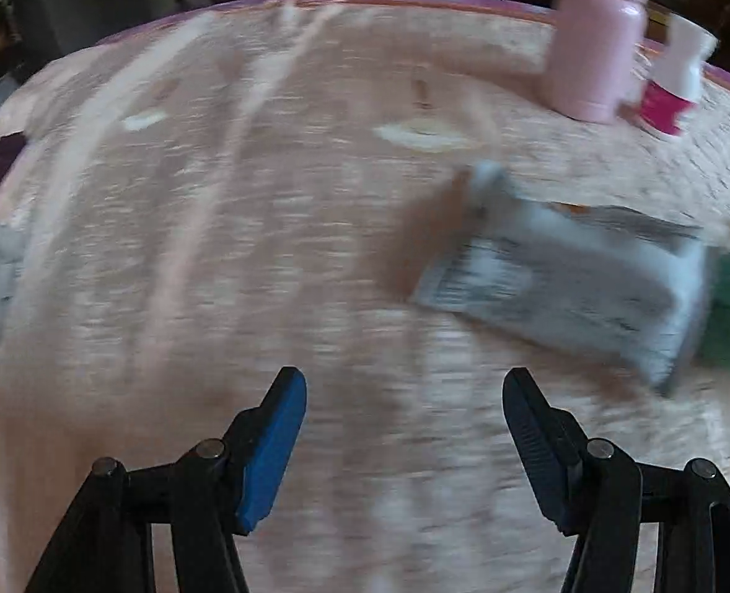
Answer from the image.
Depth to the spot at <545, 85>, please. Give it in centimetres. 24.3
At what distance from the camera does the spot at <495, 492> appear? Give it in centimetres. 12.5
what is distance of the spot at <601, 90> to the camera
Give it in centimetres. 21.3
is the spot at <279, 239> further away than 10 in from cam No
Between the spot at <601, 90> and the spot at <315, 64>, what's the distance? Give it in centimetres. 25.6
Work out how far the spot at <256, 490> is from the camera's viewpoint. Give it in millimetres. 73
